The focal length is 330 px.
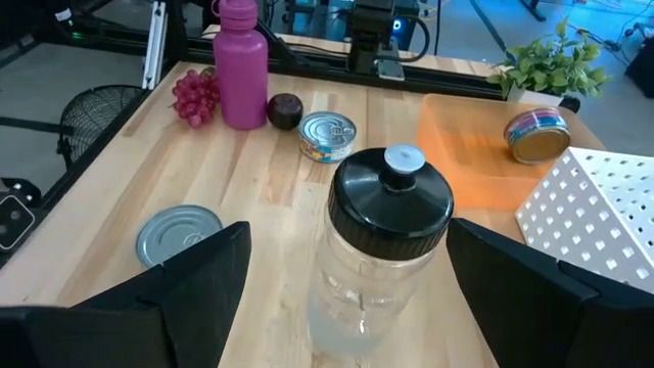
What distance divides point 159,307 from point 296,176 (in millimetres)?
405

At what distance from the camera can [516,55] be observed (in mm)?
562

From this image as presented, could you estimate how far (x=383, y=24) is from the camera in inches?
22.19

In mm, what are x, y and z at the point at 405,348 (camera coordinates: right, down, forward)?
(77, 161, 317)

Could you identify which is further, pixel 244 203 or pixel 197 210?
pixel 244 203

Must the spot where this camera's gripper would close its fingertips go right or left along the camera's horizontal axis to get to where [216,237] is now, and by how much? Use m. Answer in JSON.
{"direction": "left", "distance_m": 0.040}

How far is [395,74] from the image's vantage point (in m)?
0.654

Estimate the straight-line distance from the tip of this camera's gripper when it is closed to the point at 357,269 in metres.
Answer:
0.080

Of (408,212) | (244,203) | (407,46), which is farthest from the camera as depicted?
(407,46)

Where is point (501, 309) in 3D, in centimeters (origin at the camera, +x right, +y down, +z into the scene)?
(4.3, 3.1, 8.1)

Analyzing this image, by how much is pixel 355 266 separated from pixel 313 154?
0.313 meters

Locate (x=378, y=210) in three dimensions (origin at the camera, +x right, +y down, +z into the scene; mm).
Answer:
(26, 14, 162)

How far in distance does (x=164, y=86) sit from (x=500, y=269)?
2.055ft

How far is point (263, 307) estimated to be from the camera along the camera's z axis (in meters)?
0.331

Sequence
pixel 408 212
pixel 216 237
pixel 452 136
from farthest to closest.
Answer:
1. pixel 452 136
2. pixel 408 212
3. pixel 216 237

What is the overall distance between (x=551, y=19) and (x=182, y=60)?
4.421 m

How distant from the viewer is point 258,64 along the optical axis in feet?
1.494

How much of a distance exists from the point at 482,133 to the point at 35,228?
0.640m

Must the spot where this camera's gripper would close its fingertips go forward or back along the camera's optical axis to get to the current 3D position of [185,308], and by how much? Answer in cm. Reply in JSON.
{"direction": "back", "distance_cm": 4.3}

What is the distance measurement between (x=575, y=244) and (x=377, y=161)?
29.0 centimetres

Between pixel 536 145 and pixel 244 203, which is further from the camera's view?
pixel 536 145

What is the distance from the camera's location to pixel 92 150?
1.493ft

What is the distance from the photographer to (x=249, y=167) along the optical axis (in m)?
0.465

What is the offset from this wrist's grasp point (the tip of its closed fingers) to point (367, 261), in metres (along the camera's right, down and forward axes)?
(0.011, 0.023, 0.064)

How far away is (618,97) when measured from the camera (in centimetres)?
255.6

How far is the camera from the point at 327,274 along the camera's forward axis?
0.690 feet
